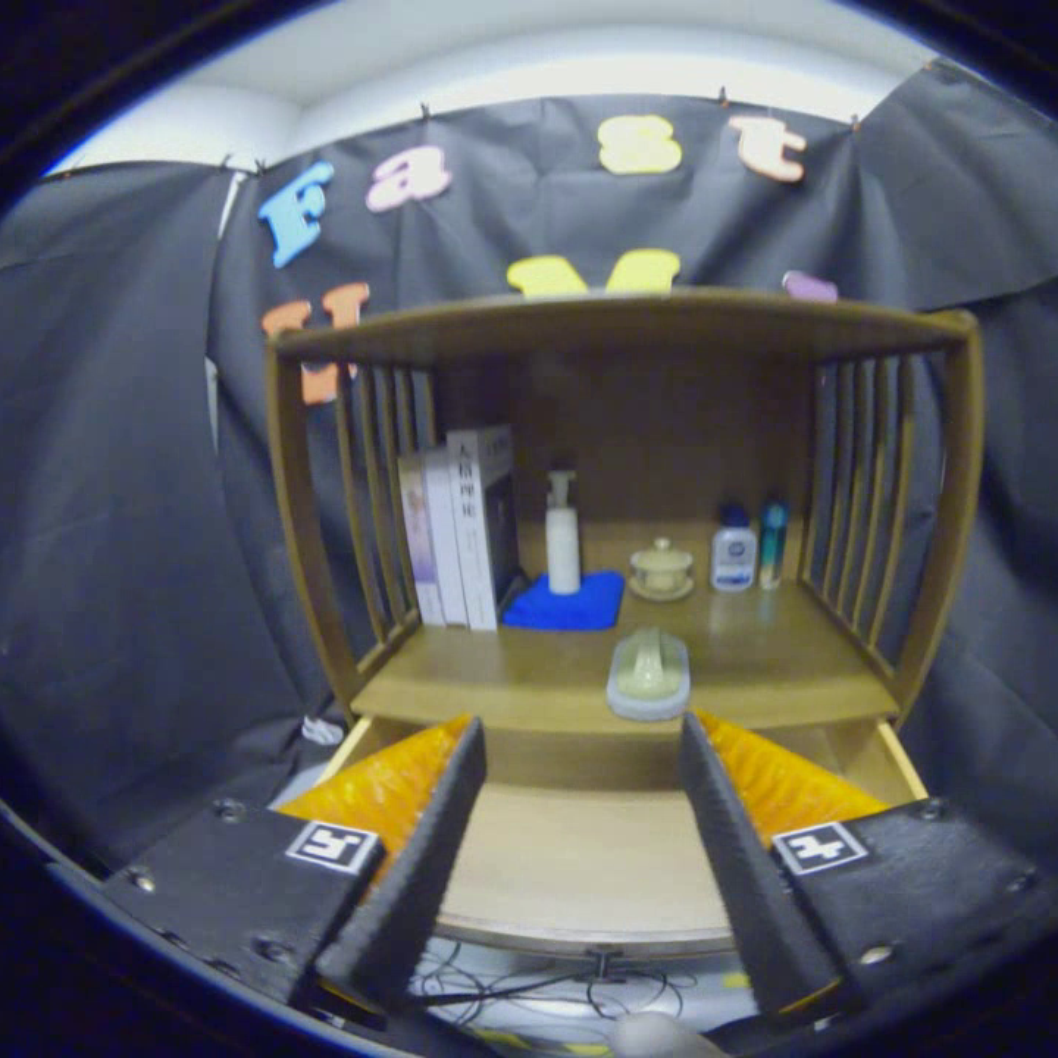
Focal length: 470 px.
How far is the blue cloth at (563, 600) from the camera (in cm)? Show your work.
Physical span ~ 13.8 cm
Endpoints: (515, 600), (620, 600)
Span in the image = 620 - 515 = 105 px
Distance from the camera = focal length * physical span / span in the image = 470 * 13.8 / 105 = 61.8 cm
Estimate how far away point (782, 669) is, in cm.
45.2
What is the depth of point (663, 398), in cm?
61.4
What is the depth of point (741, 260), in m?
0.85
